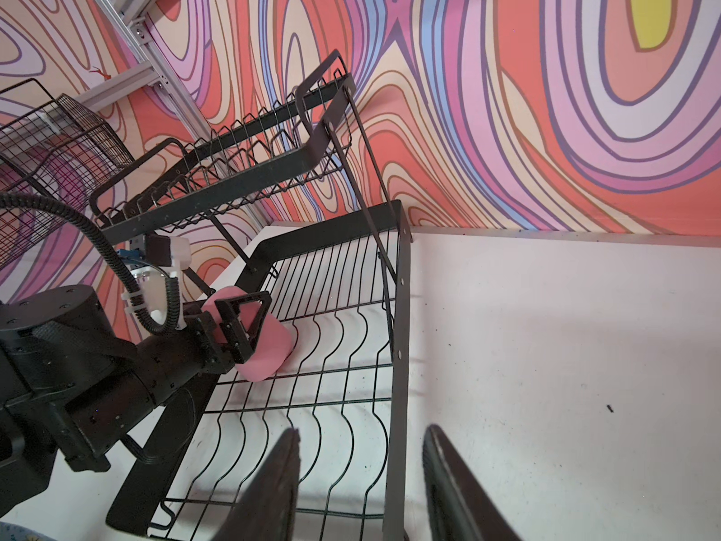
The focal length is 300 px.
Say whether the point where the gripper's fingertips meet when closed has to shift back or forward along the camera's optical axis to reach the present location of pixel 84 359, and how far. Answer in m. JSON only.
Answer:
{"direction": "forward", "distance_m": 0.120}

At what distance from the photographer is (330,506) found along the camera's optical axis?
0.267m

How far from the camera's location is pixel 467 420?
0.289m

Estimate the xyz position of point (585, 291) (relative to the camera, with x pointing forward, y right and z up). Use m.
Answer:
(0.329, 0.242, -0.021)

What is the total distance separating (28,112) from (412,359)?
27.79 inches

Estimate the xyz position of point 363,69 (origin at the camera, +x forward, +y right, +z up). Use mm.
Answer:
(423, 4, 264)

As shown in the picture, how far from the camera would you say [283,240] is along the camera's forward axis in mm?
562

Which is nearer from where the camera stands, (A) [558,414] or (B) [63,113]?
(A) [558,414]

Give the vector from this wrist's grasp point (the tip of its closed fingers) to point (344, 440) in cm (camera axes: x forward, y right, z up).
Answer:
(20.5, -1.4, -10.7)

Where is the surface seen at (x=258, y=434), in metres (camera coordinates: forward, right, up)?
(0.345, -0.117, -0.176)

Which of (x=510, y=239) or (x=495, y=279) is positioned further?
(x=510, y=239)

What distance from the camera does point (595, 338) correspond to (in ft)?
0.961

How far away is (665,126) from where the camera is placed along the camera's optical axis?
29.8 cm

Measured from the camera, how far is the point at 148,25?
58.0 centimetres

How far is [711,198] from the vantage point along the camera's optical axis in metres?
0.314

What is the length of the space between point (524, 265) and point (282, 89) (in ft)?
1.529

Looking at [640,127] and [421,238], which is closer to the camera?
[640,127]

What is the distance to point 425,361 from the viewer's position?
347mm

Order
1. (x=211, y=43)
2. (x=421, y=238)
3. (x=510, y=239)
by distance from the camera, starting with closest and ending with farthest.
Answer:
(x=510, y=239)
(x=421, y=238)
(x=211, y=43)

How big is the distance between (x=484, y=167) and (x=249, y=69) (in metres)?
0.429

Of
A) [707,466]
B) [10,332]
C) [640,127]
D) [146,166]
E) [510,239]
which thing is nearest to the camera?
[10,332]

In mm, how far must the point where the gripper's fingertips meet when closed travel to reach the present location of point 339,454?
231

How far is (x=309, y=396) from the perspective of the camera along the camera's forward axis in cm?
34.9

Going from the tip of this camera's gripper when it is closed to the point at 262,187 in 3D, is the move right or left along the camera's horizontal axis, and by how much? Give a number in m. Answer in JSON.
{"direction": "left", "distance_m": 0.074}

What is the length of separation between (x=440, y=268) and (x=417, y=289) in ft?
0.150

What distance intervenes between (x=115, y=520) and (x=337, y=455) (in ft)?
0.758

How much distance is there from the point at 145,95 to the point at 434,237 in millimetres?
640
